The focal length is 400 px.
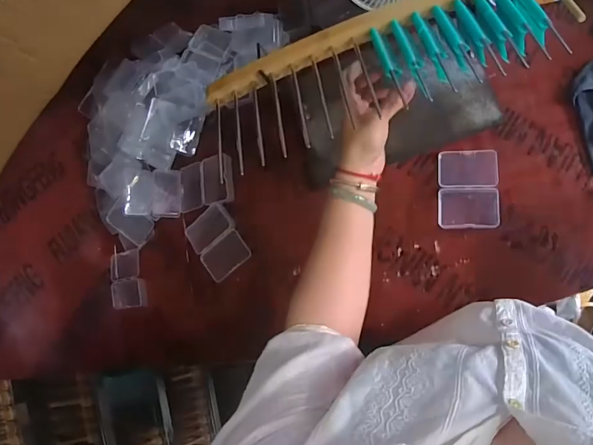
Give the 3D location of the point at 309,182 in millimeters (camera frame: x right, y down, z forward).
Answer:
(19, -60, 604)

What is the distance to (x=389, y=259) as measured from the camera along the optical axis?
1.772ft

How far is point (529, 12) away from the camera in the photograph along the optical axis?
36.2 cm

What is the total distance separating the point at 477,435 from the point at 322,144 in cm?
46.0

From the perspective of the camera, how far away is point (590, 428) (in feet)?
0.61

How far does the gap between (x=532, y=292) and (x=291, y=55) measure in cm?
43.9

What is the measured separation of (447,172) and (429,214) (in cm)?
6.3

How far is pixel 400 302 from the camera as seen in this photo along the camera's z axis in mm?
529

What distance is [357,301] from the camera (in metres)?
0.45

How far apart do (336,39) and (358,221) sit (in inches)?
8.79

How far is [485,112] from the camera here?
0.51 metres

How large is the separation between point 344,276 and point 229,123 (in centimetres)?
38.2

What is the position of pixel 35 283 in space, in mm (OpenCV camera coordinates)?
(-453, 111, 579)

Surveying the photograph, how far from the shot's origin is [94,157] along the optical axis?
65.8 cm

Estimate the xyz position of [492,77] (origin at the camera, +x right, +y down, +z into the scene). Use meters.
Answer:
(0.284, -0.213, 0.511)

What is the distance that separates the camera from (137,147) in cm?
67.3

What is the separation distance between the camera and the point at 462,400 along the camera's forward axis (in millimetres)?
246

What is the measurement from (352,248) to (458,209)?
179 millimetres
